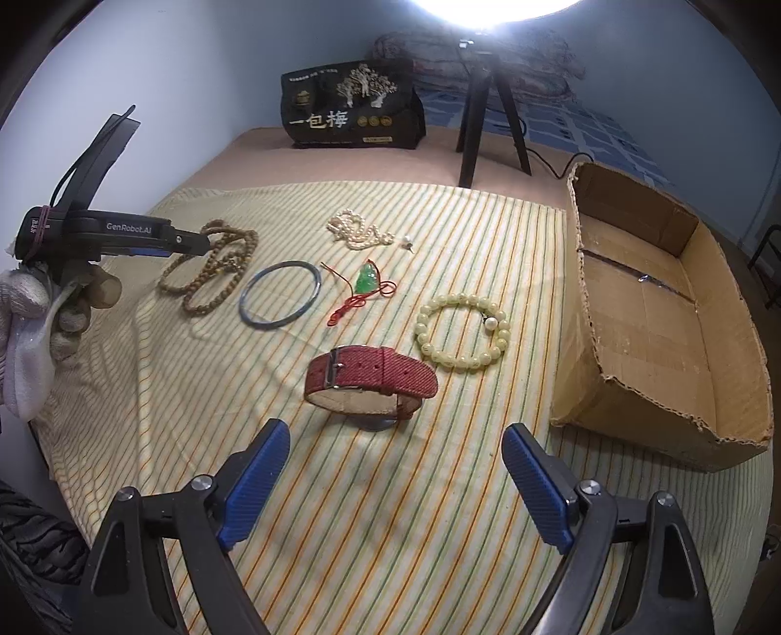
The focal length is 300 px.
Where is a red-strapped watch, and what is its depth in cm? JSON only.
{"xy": [351, 380], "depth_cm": 12.0}
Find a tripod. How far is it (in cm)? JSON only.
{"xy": [476, 95], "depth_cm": 24.4}
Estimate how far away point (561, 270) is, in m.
0.21
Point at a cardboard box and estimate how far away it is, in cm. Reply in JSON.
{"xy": [622, 340], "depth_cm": 16.8}
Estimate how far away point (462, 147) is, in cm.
37.4
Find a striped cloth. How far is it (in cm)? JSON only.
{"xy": [405, 528], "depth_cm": 12.8}
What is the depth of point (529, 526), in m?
0.12
